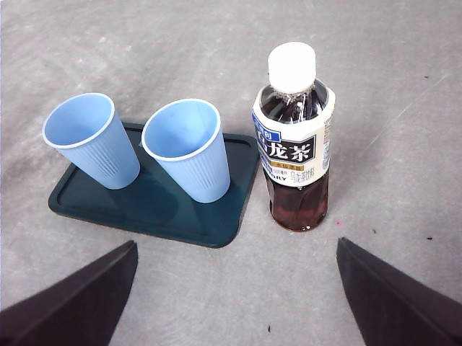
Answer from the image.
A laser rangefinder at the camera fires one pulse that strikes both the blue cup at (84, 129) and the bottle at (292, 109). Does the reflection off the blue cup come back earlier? No
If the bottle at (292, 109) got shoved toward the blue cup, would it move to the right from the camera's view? No
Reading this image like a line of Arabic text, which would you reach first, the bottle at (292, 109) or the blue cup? The bottle
